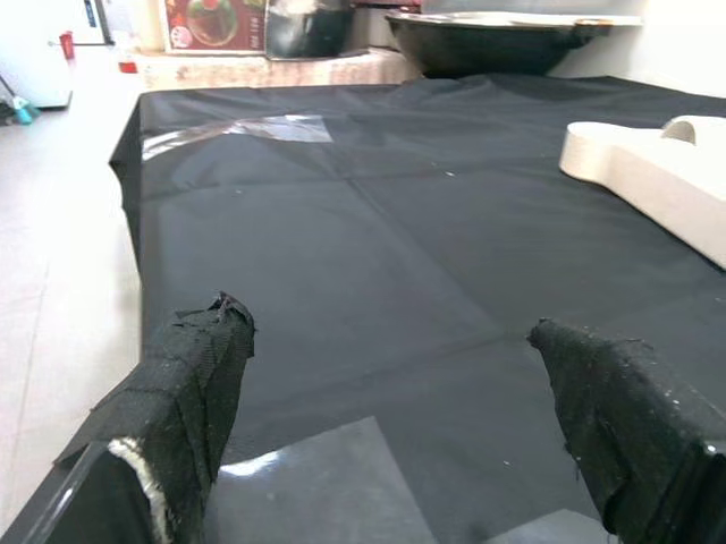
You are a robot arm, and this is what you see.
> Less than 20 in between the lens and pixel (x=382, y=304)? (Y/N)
Y
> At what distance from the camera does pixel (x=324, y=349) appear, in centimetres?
19.0 cm
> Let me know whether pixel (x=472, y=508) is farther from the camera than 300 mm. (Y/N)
N
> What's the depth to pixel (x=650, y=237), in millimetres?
289 mm
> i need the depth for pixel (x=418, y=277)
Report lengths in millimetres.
239 mm
